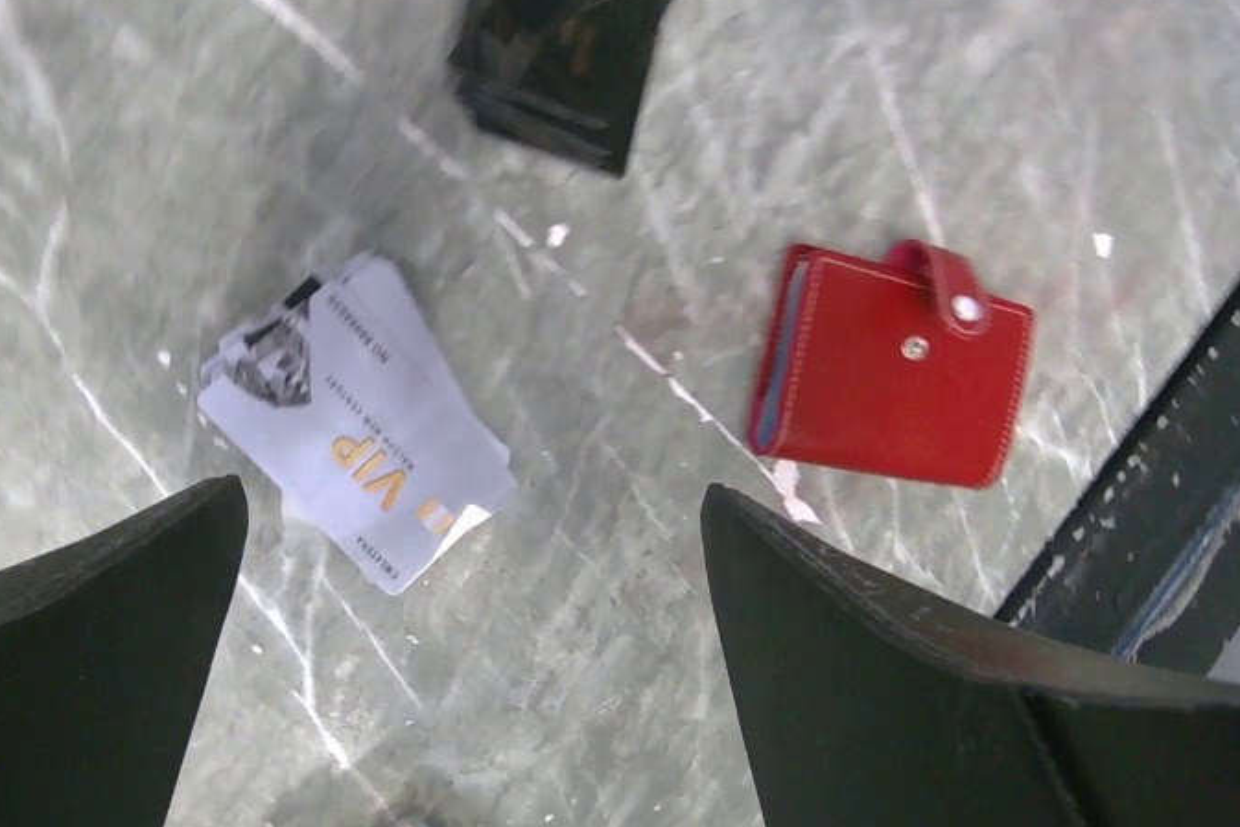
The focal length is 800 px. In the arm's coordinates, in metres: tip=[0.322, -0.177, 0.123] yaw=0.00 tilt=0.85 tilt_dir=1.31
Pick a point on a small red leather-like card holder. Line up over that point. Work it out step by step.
Small red leather-like card holder: at (894, 363)
Where the gripper would land: (397, 439)
Error right in the image ≈ 0.180 m
Error up in the image ≈ 0.023 m
Image right, in the arm's axes = (cos(yaw), sin(yaw)) = (cos(0.00), sin(0.00)) = (1.000, 0.000)
Image up, in the arm's axes = (-sin(yaw), cos(yaw)) = (0.000, 1.000)
Move = error right * image right + error up * image up = 0.180 * (1.000, 0.000) + 0.023 * (0.000, 1.000) = (0.180, 0.023) m
Target = tip + move = (0.322, -0.177) + (0.180, 0.023) = (0.502, -0.154) m
Distance to move = sqrt(0.180^2 + 0.023^2) = 0.181 m
Lined up already (within 0.02 m)? 0.181 >= 0.02, so no
